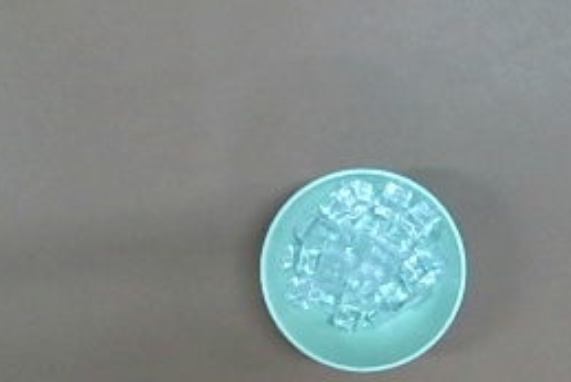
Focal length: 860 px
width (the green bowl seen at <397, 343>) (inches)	5.3
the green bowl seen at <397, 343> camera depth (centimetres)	57.8
